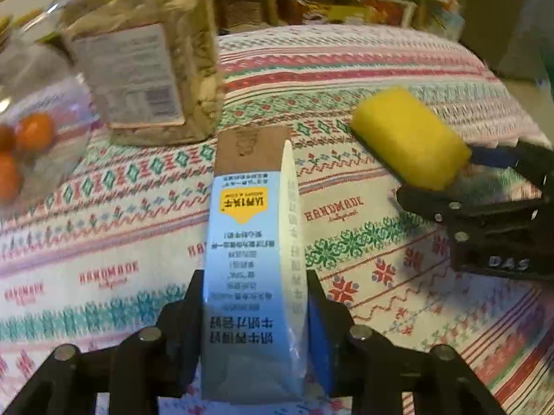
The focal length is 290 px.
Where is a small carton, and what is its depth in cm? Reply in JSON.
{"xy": [254, 347], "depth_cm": 8.7}
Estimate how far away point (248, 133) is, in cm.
13.0
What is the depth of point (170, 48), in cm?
13.3
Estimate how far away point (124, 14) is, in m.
0.113
